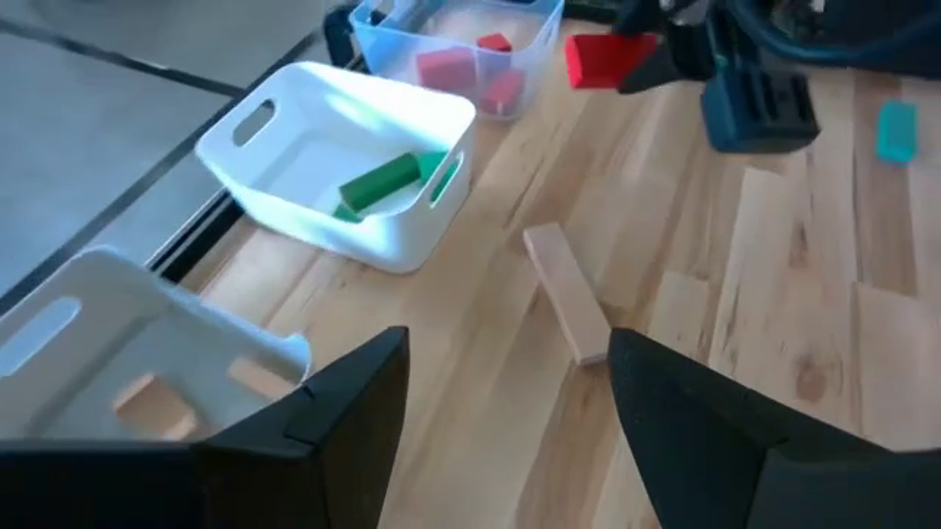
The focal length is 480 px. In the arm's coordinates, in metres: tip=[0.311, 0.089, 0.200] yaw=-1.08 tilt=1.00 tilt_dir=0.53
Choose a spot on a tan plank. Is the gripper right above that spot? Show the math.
Tan plank: at (566, 291)
Spot straight below the gripper: (514, 522)
Offset right in the image ≈ 0.047 m
Offset up in the image ≈ 0.152 m
Image right, in the arm's axes = (cos(yaw), sin(yaw)) = (cos(-1.08), sin(-1.08)) = (0.471, -0.882)
Image up, in the arm's axes = (-sin(yaw), cos(yaw)) = (0.882, 0.471)
Move = offset right × image right + offset up × image up = 0.047 × (0.471, -0.882) + 0.152 × (0.882, 0.471) = (0.156, 0.030) m
Goal = tip + move = (0.311, 0.089) + (0.156, 0.030) = (0.467, 0.119) m
Distance to move = √(0.156² + 0.030²) = 0.159 m
Lined up (within 0.02 m)? 0.159 ≥ 0.02, so no
